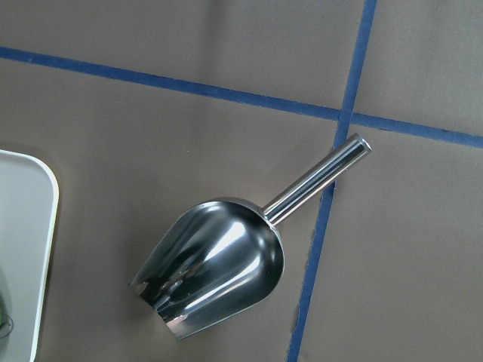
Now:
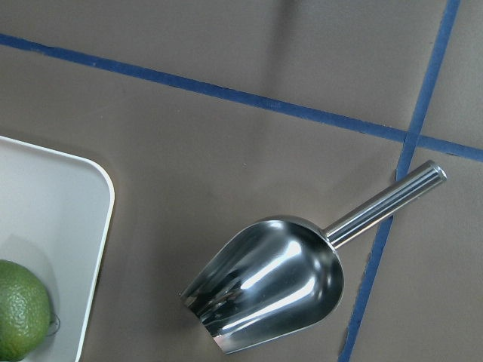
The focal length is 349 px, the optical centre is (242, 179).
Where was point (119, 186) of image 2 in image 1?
[63, 181]
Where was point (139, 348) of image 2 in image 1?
[95, 342]
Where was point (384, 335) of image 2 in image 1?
[334, 308]
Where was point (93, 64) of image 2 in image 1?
[29, 60]
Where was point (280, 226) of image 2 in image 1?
[222, 208]
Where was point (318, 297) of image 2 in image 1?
[264, 275]
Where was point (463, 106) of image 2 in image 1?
[390, 83]
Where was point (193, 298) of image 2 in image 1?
[143, 285]
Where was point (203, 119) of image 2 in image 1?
[143, 109]
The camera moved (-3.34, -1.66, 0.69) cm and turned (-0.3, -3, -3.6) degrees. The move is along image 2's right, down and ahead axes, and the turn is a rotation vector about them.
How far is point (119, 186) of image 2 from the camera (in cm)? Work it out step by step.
Match in image 1: (63, 181)
Lens distortion: small
With the camera's turn undone = (63, 181) rotated by (0.3, 3, 3.6) degrees = (86, 169)
Parallax in x = 86 − 119 = -33 px
Pixels from centre = 86 − 242 = -156 px
Depth = (focal length × move right − pixels from centre × move ahead) / parallax = (349 × (-3.34) − (-156) × 0.69) / (-33) = (-1165.66 − (-107.64)) / (-33) = -1058.02 / (-33) = 32.1 cm
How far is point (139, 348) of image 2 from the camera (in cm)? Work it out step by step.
Match in image 1: (95, 342)
Lens distortion: small
With the camera's turn undone = (95, 342) rotated by (0.3, 3, 3.6) degrees = (107, 328)
Parallax in x = 107 − 139 = -32 px
Pixels from centre = 107 − 242 = -135 px
Depth = (focal length × move right − pixels from centre × move ahead) / parallax = (349 × (-3.34) − (-135) × 0.69) / (-32) = (-1165.66 − (-93.15)) / (-32) = -1072.51 / (-32) = 33.5 cm
